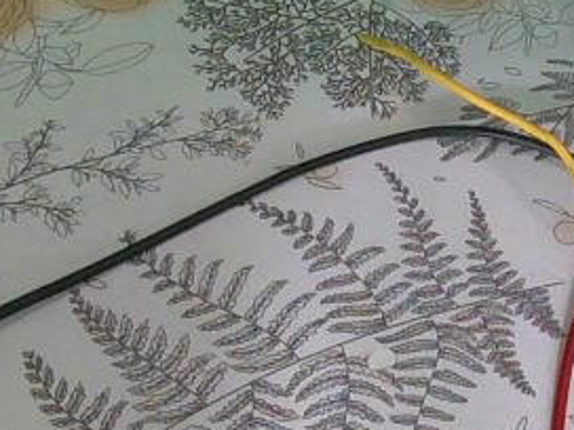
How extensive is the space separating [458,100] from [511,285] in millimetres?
63

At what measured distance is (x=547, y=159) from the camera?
0.24m

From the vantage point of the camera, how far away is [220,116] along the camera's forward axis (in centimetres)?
24.4

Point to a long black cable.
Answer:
(188, 222)

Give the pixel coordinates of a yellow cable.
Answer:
(471, 98)

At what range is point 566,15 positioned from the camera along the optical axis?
269mm

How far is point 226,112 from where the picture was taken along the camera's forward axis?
9.63 inches

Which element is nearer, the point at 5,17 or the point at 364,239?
the point at 364,239

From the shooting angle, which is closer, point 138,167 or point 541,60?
point 138,167

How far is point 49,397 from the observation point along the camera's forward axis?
0.679 feet

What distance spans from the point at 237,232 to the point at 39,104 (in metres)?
0.07

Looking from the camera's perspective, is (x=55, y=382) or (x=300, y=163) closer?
(x=55, y=382)

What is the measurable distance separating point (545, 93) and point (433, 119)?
0.04m

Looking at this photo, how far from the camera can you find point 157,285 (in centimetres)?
22.0

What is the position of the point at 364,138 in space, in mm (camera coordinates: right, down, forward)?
(23, -23, 243)

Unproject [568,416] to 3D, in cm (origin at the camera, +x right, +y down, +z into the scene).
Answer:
(7.4, 5.3, 20.7)

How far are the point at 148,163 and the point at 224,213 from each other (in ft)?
0.08

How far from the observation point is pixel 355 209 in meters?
0.23

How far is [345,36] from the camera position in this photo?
0.850ft

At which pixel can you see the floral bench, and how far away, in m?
(290, 401), 0.208 m
